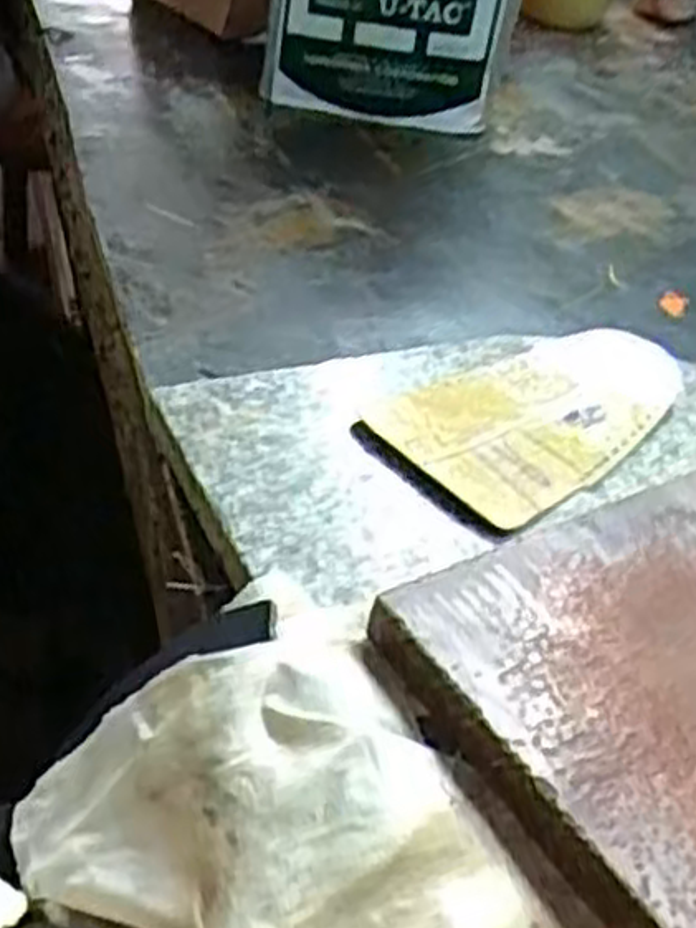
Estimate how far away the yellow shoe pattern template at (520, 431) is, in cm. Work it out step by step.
Opposite edges: (403, 462), (678, 363)
Physical span ~ 12.6 cm
Apparent span = sqrt((678 - 403)**2 + (462 - 363)**2) = 292 px
Focal length ~ 1120 px
Depth = focal length * physical span / apparent span = 1120 * 12.6 / 292 = 48.3 cm
